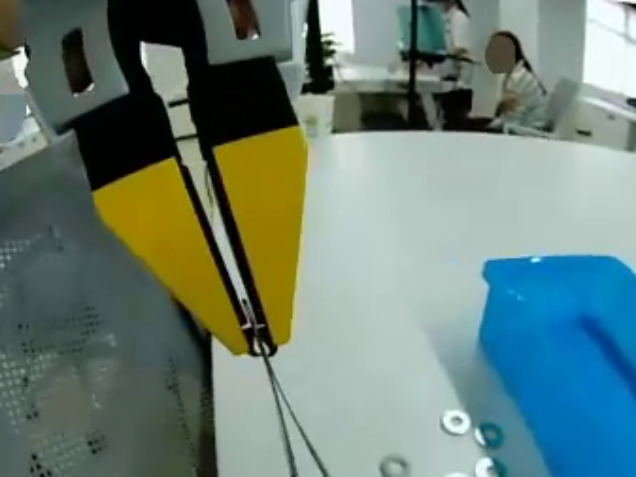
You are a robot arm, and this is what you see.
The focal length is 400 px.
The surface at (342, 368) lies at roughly 0.215 meters from the camera.
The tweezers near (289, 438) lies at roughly 0.171 meters from the camera.
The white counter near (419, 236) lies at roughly 0.357 meters from the camera.
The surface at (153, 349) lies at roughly 0.199 meters from the camera.
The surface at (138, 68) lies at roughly 0.087 meters from the camera.
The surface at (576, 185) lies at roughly 0.519 meters from the camera.
